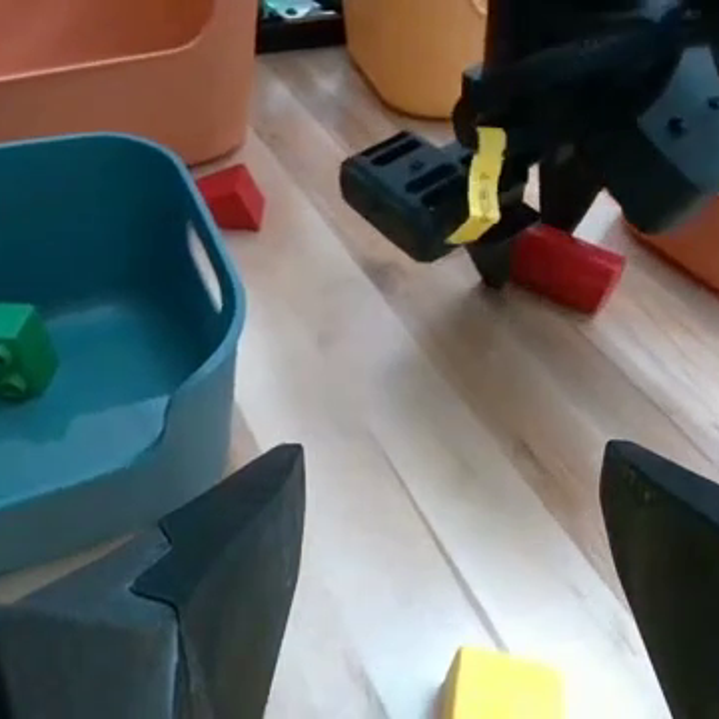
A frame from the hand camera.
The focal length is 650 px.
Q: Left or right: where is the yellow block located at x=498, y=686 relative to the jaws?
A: right
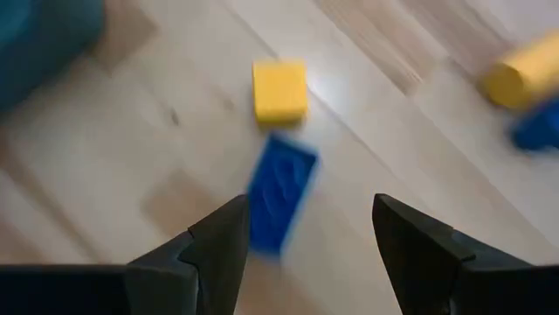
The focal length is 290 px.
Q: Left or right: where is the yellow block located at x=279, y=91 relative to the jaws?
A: left
